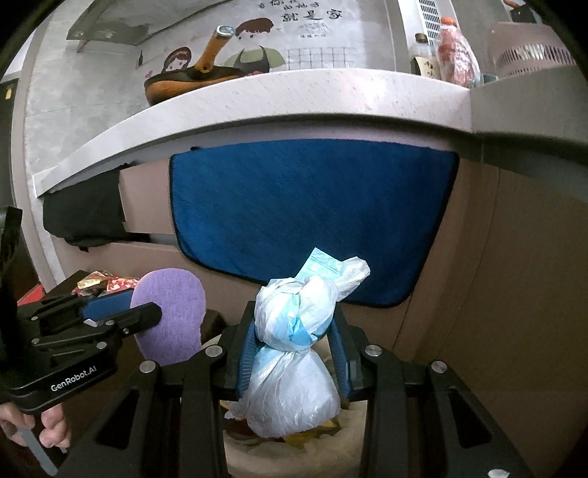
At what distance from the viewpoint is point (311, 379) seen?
0.097 meters

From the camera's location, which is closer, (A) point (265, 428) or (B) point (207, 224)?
(A) point (265, 428)

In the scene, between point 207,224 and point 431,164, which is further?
point 207,224

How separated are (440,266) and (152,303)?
322mm

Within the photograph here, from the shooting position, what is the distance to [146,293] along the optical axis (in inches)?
5.85

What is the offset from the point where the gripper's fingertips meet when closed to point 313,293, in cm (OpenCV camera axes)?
(0.9, -1.5, -2.0)

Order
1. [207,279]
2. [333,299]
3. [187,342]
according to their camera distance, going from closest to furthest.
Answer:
[333,299]
[187,342]
[207,279]

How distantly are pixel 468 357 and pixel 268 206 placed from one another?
0.989ft

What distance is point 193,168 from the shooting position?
0.892 feet

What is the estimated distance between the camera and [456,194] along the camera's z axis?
0.687 feet

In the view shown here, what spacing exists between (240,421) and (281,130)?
0.341 meters

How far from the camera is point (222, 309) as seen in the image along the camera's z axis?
0.381 metres

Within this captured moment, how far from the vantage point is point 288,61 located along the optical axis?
607 millimetres

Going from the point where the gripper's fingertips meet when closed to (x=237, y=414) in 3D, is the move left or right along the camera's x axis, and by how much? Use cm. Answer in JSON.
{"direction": "left", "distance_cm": 2.9}

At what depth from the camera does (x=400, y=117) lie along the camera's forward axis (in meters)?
0.176

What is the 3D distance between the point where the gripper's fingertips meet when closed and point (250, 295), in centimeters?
23.2

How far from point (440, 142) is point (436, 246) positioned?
128 mm

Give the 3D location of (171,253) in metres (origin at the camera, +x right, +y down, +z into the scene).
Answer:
(-0.213, 0.008, 0.359)

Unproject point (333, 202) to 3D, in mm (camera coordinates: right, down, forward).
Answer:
(47, -53, 249)

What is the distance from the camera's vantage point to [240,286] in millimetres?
347

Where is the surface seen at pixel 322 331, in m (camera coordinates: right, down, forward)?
(0.015, 0.041, 0.105)

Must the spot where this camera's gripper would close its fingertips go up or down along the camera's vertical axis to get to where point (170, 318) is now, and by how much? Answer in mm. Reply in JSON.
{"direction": "down", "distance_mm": 20}

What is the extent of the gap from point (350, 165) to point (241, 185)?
0.131 metres

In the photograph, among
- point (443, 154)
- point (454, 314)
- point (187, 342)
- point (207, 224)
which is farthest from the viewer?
point (207, 224)

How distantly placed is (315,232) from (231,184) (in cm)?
12.1

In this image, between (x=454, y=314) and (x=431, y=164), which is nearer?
(x=431, y=164)

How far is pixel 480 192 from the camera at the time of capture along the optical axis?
0.177 meters
